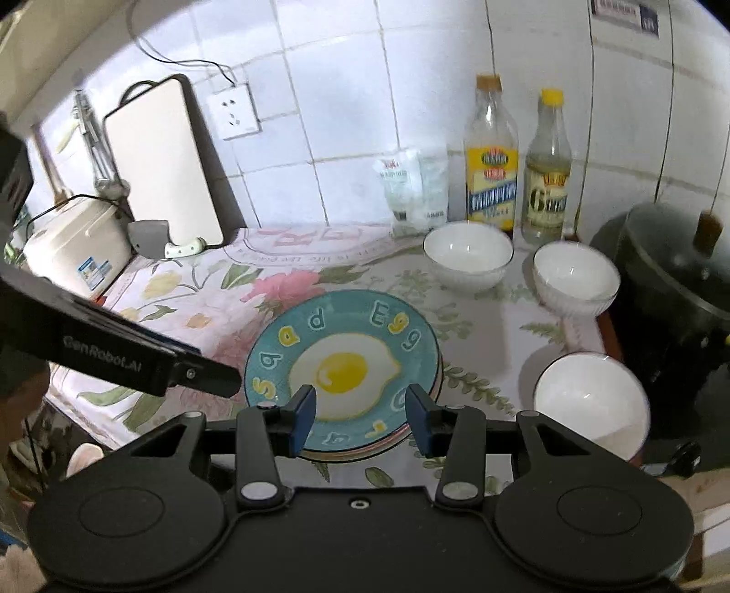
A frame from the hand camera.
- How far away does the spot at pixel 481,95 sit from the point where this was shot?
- 36.1 cm.
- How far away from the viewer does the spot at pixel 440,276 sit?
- 40.6 cm.
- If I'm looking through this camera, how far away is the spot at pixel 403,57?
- 37.3 cm.
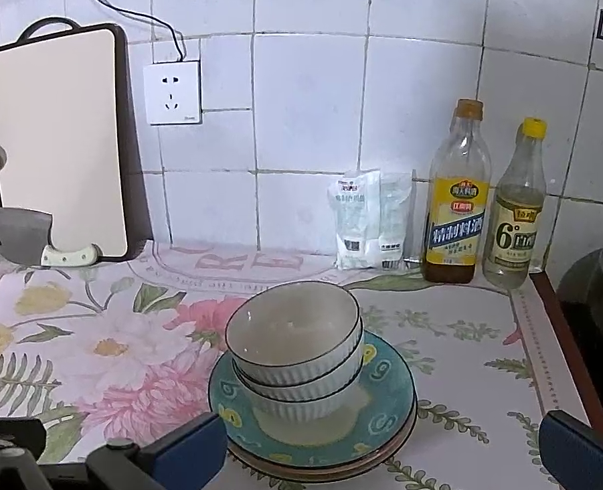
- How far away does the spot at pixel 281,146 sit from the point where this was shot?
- 71.2 cm.
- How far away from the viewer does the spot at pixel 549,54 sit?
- 57.4 cm.
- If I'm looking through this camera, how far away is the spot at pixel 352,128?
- 68.1 cm.
